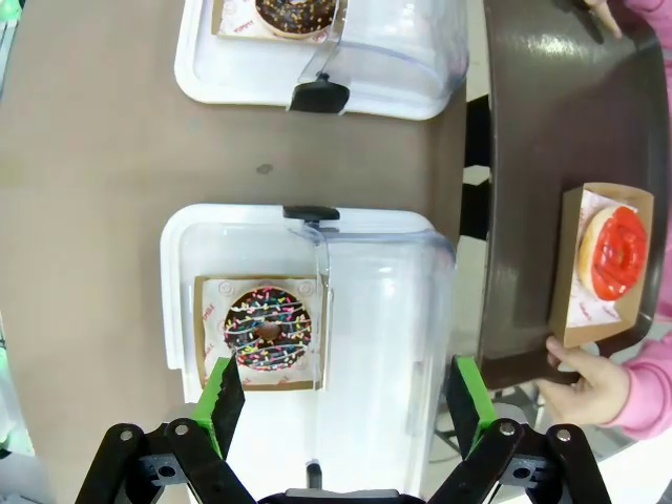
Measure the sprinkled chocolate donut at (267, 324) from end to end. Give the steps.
Real size ~ 9.0 cm
Edges: (225, 328), (310, 328)
Size in the image = 310 - 225 = 85 px
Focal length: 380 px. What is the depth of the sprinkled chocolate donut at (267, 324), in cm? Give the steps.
Depth = focal length * real size / size in the image = 380 * 9.0 / 85 = 40.2 cm
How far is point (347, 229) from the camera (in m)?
0.404
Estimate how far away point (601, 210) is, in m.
0.279
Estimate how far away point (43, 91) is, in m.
0.322
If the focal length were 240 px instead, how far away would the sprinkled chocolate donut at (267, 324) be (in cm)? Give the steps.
Depth = focal length * real size / size in the image = 240 * 9.0 / 85 = 25.4 cm
